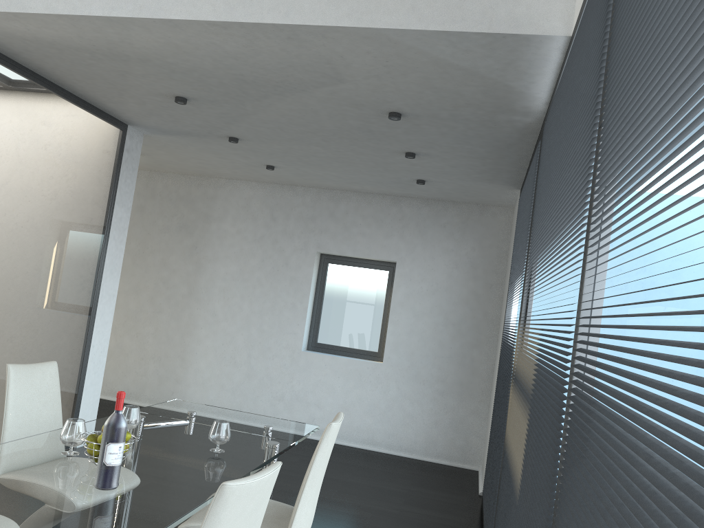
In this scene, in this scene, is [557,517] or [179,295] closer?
[557,517]

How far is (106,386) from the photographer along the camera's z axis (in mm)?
7063

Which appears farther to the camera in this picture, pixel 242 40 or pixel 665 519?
pixel 242 40

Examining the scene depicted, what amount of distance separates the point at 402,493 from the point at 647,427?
4.54 meters

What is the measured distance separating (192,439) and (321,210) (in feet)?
13.6

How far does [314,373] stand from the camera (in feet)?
21.6

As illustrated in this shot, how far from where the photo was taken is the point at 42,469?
2.18 metres

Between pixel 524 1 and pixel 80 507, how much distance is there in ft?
8.32

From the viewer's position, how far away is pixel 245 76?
3.56 m

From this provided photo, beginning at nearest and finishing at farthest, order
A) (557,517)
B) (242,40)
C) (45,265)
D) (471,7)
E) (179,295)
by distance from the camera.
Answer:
(557,517) → (471,7) → (242,40) → (45,265) → (179,295)

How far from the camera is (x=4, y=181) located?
12.8ft

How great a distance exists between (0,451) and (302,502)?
1185mm

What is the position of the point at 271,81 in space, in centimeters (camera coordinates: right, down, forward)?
(-47, -107, 357)

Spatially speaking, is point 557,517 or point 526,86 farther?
point 526,86

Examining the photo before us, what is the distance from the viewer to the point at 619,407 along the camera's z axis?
0.97 metres

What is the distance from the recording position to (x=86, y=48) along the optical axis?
346 centimetres

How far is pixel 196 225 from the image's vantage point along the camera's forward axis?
703 centimetres

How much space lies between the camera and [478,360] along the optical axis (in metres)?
6.26

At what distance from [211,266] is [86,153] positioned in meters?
2.49

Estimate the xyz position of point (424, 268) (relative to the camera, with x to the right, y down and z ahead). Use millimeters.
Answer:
(768, 47, 6458)

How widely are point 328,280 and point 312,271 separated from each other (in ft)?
0.87

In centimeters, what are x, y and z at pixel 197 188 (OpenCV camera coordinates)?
(-179, -87, 707)

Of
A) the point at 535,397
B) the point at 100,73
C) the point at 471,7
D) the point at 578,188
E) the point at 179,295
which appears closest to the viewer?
the point at 578,188
